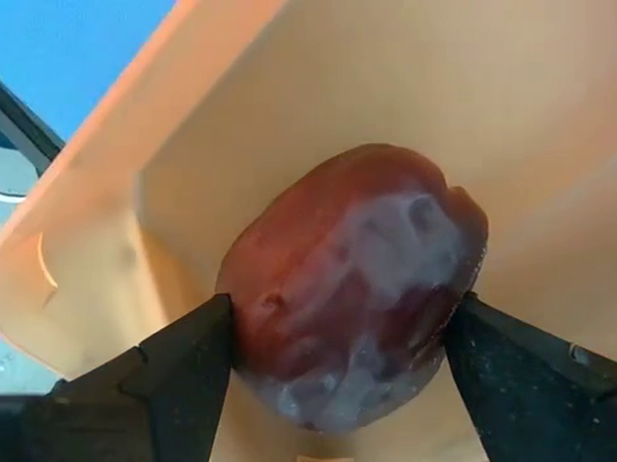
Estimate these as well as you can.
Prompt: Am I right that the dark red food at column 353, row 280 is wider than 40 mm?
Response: yes

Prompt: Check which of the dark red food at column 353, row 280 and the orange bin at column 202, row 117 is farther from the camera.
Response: the orange bin

